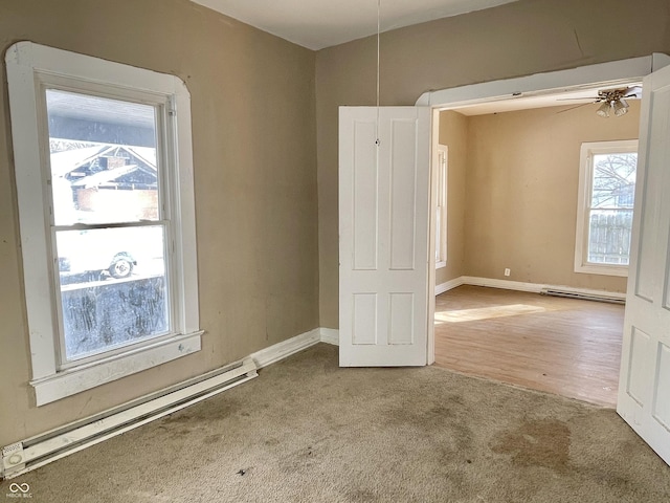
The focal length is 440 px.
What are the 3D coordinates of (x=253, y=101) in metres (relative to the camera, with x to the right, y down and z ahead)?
(-0.66, -1.22, 3.59)

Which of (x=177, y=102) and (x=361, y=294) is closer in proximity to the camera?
(x=177, y=102)

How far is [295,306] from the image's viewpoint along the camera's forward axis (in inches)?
164

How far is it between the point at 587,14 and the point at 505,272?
473cm

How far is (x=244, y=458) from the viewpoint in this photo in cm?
246

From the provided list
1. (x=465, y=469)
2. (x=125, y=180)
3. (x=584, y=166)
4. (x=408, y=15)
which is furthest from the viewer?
(x=584, y=166)

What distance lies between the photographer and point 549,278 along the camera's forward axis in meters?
6.68

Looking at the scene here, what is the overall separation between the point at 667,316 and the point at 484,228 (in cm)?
489

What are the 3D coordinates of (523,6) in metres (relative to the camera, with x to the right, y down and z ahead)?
(1.32, -1.71, 3.11)

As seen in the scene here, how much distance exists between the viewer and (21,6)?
7.51 ft

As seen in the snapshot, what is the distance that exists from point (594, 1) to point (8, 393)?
4169mm

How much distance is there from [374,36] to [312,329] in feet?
8.99

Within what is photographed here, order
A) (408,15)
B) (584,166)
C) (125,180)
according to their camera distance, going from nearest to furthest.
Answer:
(125,180), (408,15), (584,166)

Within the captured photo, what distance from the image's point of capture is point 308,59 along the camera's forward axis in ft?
13.5

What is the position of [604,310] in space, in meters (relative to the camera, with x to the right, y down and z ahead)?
(3.45, 0.76, 5.68)

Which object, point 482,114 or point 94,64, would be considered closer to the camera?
point 94,64

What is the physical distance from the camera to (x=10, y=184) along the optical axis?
90.7 inches

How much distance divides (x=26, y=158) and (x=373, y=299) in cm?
254

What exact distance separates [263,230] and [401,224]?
1161 mm

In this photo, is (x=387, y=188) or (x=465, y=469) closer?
(x=465, y=469)

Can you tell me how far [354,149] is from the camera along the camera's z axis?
3576 mm

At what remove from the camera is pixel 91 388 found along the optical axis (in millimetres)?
2682

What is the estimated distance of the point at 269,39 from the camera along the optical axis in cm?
370
